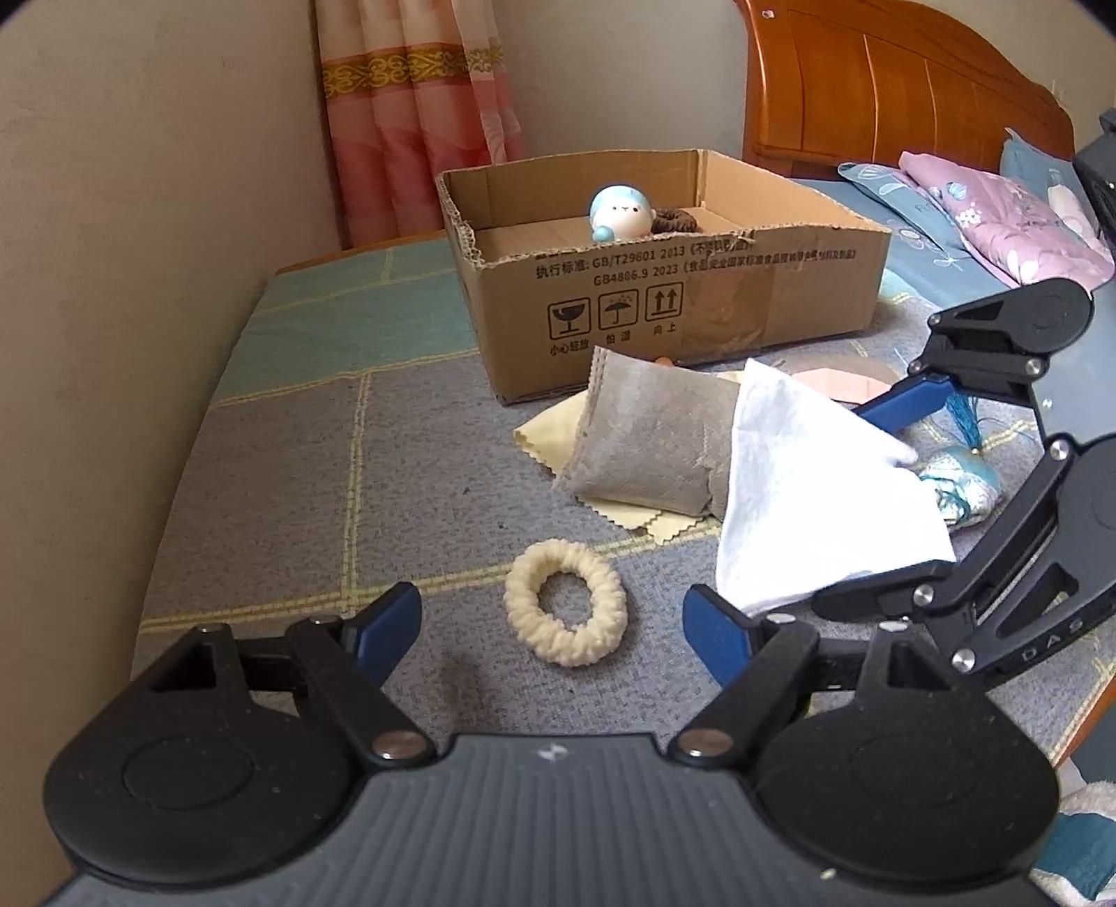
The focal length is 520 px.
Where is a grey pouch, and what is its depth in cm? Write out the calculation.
Position in the image: (649, 439)
Edges: (638, 505), (670, 367)
Apparent span = sqrt((670 - 638)**2 + (505 - 367)**2) = 142 px
Real span ~ 5.7 cm
Depth = focal length * real span / apparent span = 520 * 5.7 / 142 = 20.9 cm
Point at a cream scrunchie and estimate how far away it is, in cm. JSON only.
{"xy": [572, 649], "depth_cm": 15.6}
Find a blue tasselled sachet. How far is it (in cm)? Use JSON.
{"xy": [966, 481], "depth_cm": 17.2}
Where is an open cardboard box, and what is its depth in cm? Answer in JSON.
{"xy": [697, 293], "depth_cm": 23.7}
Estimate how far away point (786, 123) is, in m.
0.92
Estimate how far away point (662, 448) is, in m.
0.20
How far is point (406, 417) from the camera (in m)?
0.26
